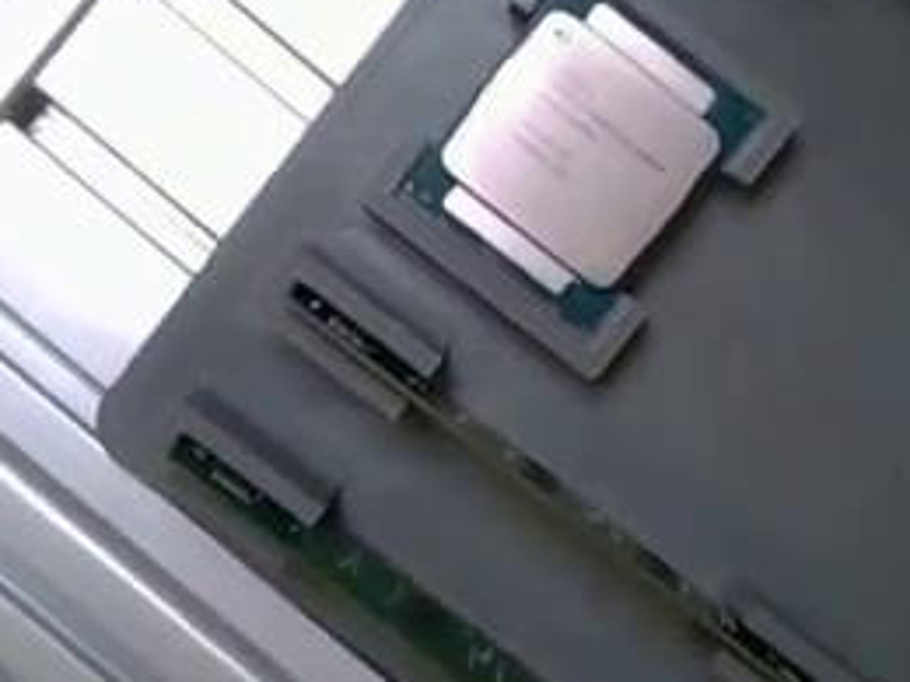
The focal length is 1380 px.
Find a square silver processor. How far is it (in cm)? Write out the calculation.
Position in the image: (572, 148)
Edges: (491, 78), (670, 212)
Span in pixels = sqrt((670 - 491)**2 + (212 - 78)**2) = 224 px
True span ~ 4.2 cm
Depth = focal length * true span / span in pixels = 1380 * 4.2 / 224 = 25.9 cm
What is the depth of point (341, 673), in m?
0.293
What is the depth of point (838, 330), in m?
0.275
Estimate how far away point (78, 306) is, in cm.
28.9
